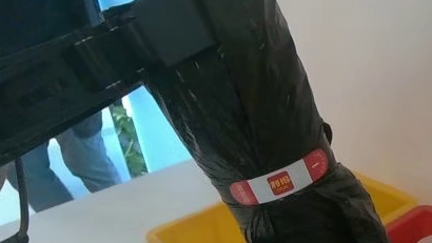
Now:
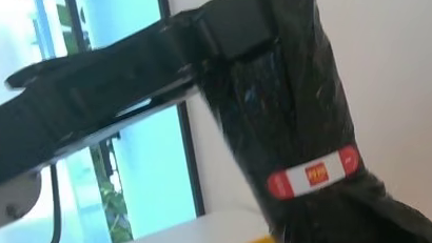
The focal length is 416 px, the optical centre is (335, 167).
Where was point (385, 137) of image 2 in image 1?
[389, 82]
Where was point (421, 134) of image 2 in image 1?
[427, 81]
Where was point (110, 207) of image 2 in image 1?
[123, 132]
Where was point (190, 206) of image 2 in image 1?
hidden
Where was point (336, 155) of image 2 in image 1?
[301, 162]
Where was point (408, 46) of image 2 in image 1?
out of view
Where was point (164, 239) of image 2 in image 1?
[169, 176]
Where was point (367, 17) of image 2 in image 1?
out of view
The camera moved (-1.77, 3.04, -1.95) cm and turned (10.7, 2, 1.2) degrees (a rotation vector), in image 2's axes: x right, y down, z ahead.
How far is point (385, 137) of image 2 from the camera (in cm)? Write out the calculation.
Match in image 1: (389, 82)
Lens distortion: small
With the camera's turn undone = (389, 82) rotated by (-10.7, -2, -1.2) degrees = (372, 160)
Disparity in y = 160 - 137 = 23 px
Pixels from centre = 160 - 167 = -7 px
Depth = (focal length * move down - pixels from centre * move ahead) / disparity = (416 * 3.04 - (-7) * (-1.95)) / 23 = (1264.64 - 13.65) / 23 = 1250.99 / 23 = 54.4 cm
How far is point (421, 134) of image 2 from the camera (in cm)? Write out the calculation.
Match in image 1: (427, 81)
Lens distortion: small
With the camera's turn undone = (427, 81) rotated by (-10.7, -2, -1.2) degrees = (409, 159)
Disparity in y = 159 - 134 = 25 px
Pixels from centre = 159 - 167 = -8 px
Depth = (focal length * move down - pixels from centre * move ahead) / disparity = (416 * 3.04 - (-8) * (-1.95)) / 25 = (1264.64 - 15.6) / 25 = 1249.04 / 25 = 50.0 cm
